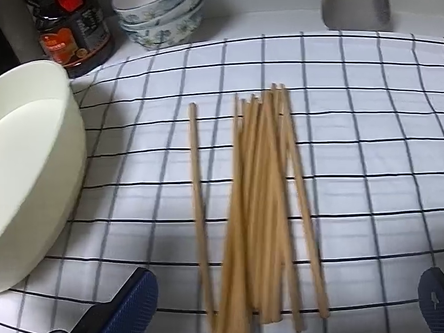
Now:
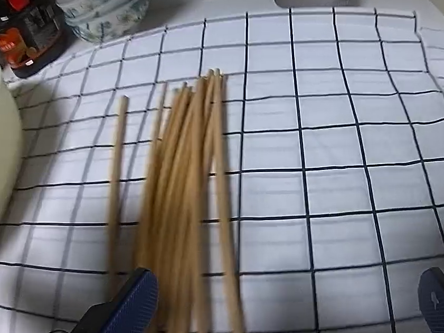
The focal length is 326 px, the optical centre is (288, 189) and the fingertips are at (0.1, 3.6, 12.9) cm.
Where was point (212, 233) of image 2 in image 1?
[296, 228]
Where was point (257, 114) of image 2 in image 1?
[322, 126]
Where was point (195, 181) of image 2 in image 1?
[277, 183]
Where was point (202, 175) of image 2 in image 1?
[282, 179]
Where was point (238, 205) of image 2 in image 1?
[315, 204]
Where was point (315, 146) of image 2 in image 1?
[372, 156]
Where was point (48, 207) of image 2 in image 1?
[125, 205]
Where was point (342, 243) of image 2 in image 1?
[400, 235]
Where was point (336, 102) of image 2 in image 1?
[386, 119]
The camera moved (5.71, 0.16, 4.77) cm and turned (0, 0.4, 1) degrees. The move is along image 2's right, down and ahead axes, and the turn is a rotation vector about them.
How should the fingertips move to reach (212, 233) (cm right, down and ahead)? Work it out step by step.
In image 1: (296, 228)
Lens distortion: small
Without the rotation = (296, 228) rotated by (0, -0.4, -1) degrees = (294, 228)
Parallax in x = 294 - 212 = 82 px
Pixels from centre = 294 - 288 = 6 px
Depth = (focal length × move right - pixels from centre × move ahead) / parallax = (326 × 5.71 - 6 × 4.77) / 82 = (1861.46 - 28.62) / 82 = 1832.84 / 82 = 22.4 cm
Right of the camera = (x - centre x) × depth / focal length = (212 - 288) × 22.4 / 326 = -5.2 cm
Down from the camera = (y - centre y) × depth / focal length = (233 - 189) × 22.4 / 326 = 3.0 cm
From the fingertips = (right, down, depth) - fingertips = (-5.2, 3.0, 22.4) - (0.1, 3.6, 12.9) = (-5.3, -0.6, 9.5) cm
Is that point where the fingertips would close? no
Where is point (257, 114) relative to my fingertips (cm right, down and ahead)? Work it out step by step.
In image 1: (322, 126)
Lens distortion: small
Without the rotation = (322, 126) rotated by (0, -0.4, -1) degrees = (319, 125)
Parallax in x = 319 - 257 = 62 px
Pixels from centre = 319 - 288 = 31 px
Depth = (focal length × move right - pixels from centre × move ahead) / parallax = (326 × 5.71 - 31 × 4.77) / 62 = (1861.46 - 147.87) / 62 = 1713.59 / 62 = 27.6 cm
Right of the camera ≈ -2.6 cm
Down from the camera ≈ -6.5 cm
From the fingertips = (right, down, depth) - fingertips = (-2.6, -6.5, 27.6) - (0.1, 3.6, 12.9) = (-2.7, -10.1, 14.7) cm
Is that point where the fingertips would close? no
